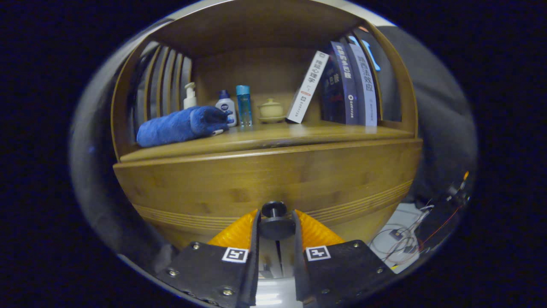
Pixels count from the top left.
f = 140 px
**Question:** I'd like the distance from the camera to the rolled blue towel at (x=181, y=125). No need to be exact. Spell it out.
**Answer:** seven inches

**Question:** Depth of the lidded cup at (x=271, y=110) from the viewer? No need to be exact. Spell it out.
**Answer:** fourteen inches

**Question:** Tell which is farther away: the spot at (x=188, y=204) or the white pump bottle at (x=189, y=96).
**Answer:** the white pump bottle at (x=189, y=96)

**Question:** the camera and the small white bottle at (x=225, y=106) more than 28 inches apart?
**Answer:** nope

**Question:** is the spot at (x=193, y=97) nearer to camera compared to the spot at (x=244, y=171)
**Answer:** nope

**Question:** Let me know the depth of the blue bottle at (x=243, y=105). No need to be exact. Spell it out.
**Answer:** fourteen inches

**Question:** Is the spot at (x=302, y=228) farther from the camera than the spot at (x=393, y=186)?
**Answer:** nope

